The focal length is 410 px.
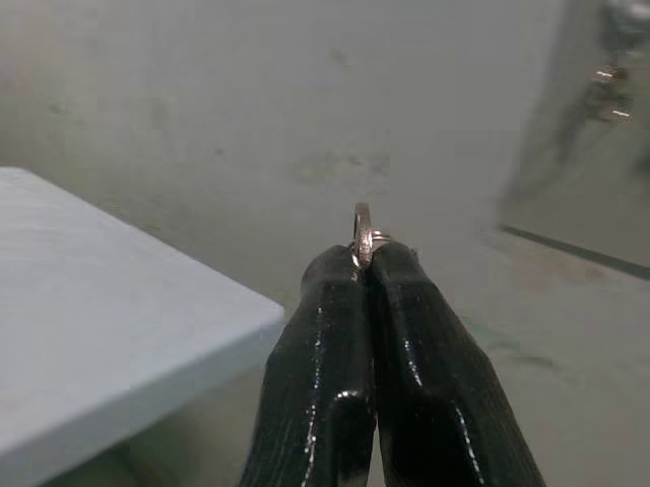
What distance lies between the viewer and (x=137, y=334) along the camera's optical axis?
35.1 centimetres

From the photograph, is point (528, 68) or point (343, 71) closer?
point (528, 68)

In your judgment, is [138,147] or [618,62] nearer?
[618,62]

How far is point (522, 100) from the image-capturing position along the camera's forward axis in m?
0.373

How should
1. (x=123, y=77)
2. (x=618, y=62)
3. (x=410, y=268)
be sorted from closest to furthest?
(x=410, y=268) → (x=618, y=62) → (x=123, y=77)

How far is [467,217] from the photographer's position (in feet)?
1.380

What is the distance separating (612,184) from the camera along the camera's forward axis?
341 millimetres

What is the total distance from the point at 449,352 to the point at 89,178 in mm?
991

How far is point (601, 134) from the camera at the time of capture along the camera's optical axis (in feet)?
1.112

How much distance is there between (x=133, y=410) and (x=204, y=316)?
11.8 centimetres

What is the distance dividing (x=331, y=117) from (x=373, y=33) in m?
0.103

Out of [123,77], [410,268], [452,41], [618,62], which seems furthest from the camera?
[123,77]

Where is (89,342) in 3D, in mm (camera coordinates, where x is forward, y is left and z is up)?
(334, 190, -83)

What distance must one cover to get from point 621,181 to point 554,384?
0.654 ft

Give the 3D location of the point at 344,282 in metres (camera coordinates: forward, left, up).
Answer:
(0.075, -0.004, -0.008)

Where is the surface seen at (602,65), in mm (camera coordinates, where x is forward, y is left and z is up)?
(330, -222, 139)

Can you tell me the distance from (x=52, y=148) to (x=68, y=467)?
0.898 m

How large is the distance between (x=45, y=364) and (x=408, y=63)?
42.6 cm

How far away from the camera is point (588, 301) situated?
1.215 ft

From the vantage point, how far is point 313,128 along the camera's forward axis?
52.4 centimetres

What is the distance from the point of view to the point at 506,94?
15.00 inches

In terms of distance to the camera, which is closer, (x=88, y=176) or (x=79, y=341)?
(x=79, y=341)

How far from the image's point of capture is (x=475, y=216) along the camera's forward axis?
1.363 feet
